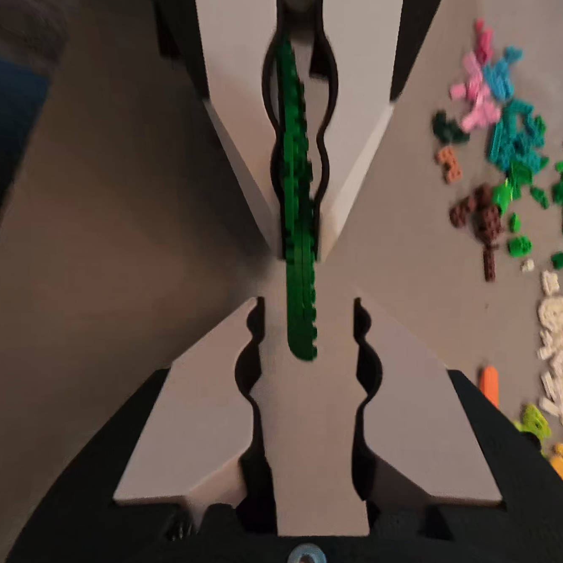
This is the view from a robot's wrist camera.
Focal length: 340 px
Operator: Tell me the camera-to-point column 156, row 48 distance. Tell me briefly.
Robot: Approximately 18.4 centimetres.
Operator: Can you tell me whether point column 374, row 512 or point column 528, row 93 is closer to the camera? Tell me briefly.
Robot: Point column 374, row 512, by the look of it.
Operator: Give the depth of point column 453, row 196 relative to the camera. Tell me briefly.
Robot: I'd estimate 25.8 centimetres.
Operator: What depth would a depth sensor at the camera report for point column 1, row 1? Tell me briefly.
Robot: Its depth is about 85.1 centimetres.
